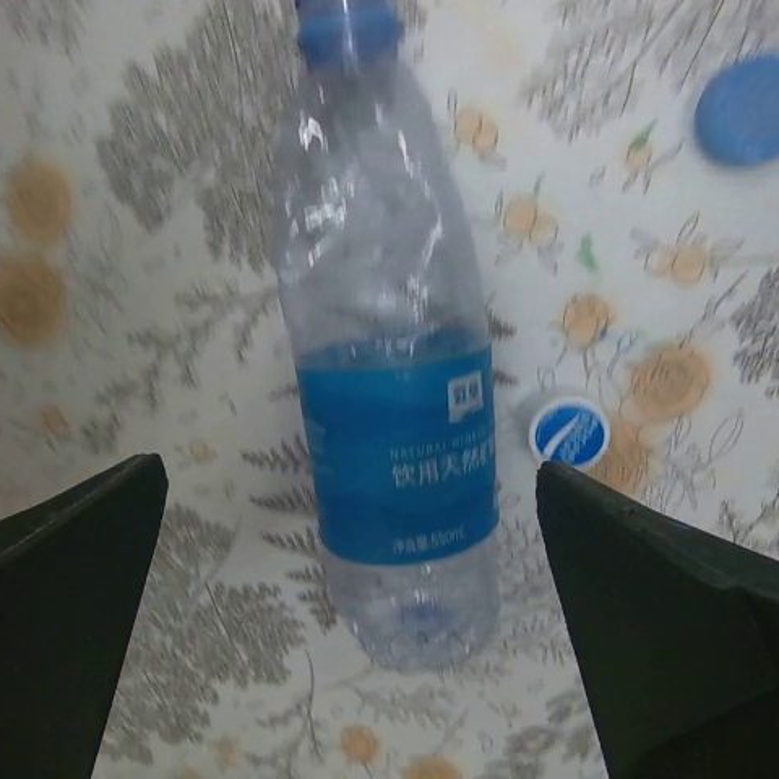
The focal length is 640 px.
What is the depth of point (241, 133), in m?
0.228
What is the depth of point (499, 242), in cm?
22.7
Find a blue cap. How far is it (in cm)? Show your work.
Location: (758, 106)
Edge pixels: (740, 61), (772, 158)
Size in the image = sqrt((772 - 740)^2 + (158 - 61)^2) = 102 px
Actual size: about 3.3 cm
Distance = focal length * actual size / size in the image = 640 * 3.3 / 102 = 20.7 cm
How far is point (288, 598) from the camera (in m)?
0.281
